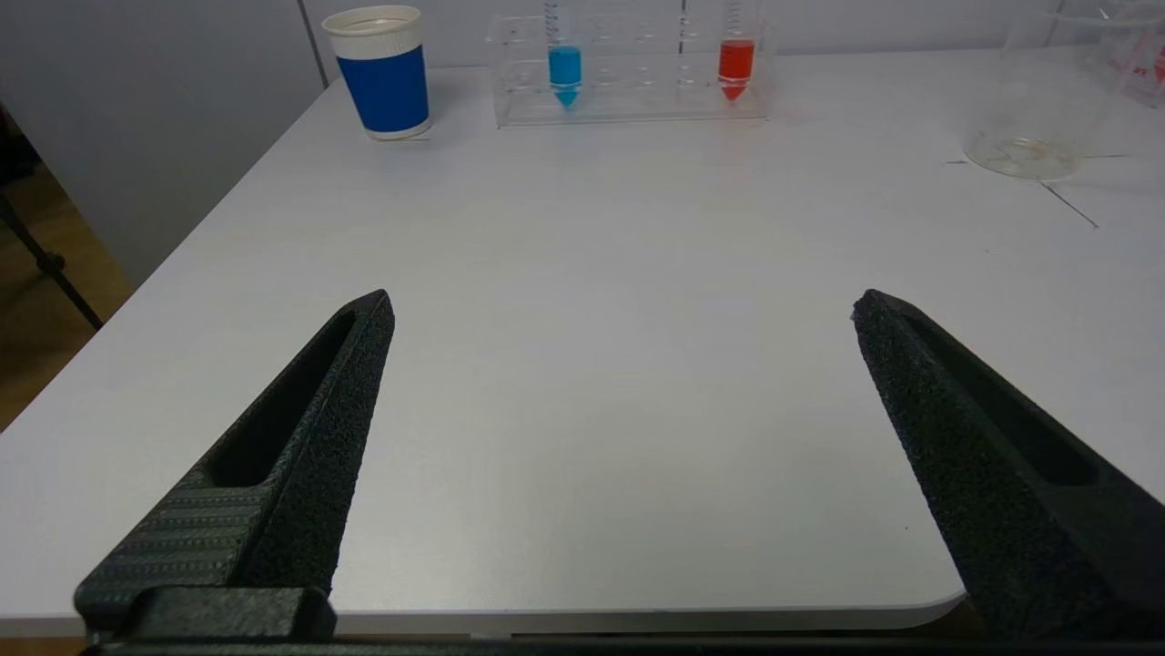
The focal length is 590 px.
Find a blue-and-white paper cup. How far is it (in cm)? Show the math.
Location: (374, 33)
Edges: (344, 76), (423, 69)
Apparent span = √((423 − 344)² + (76 − 69)²) = 79 px
Real span ≈ 6.4 cm
Depth = focal length × real span ÷ apparent span = 590 × 6.4 ÷ 79 = 47.8 cm
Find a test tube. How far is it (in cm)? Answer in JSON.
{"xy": [564, 56], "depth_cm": 50.3}
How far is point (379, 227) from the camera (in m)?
0.41
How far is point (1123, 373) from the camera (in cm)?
28.2
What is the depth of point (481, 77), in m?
0.64
